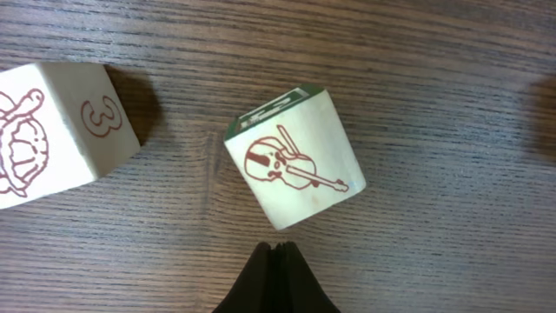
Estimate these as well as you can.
Question: Guess how far the spot at column 476, row 200 is from the lens.
Answer: 4.7 inches.

Question: depth of the spot at column 187, row 27
Answer: 3.6 inches.

Question: From where this photo was taken, how far away is the spot at column 285, row 104?
Answer: 3.1 inches.

Question: How far is the spot at column 522, row 80 from where the picture was taken?
Answer: 4.1 inches.

Question: What is the depth value of the spot at column 38, row 66?
Answer: 2.5 inches.

Question: What's the range from the camera to the spot at column 138, row 285?
Answer: 4.7 inches.

Question: Find the depth of the spot at column 332, row 164.
Answer: 3.0 inches.

